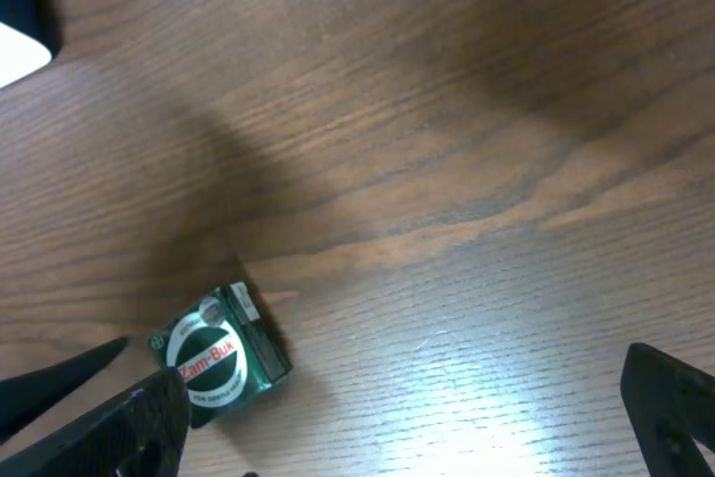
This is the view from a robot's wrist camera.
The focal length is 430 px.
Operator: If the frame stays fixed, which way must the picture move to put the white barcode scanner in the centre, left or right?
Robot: right
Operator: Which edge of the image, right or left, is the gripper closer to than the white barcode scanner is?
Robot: right
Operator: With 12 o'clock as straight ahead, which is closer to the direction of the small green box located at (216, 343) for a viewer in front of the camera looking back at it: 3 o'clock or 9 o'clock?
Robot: 3 o'clock
